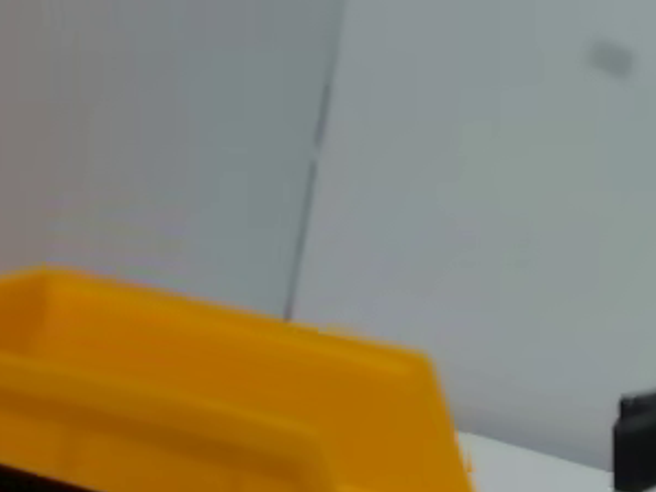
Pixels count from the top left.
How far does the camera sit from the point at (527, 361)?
about 35.7 in
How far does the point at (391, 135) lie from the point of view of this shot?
about 36.6 in
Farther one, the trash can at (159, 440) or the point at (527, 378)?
the point at (527, 378)
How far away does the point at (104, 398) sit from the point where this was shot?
about 17.9 in
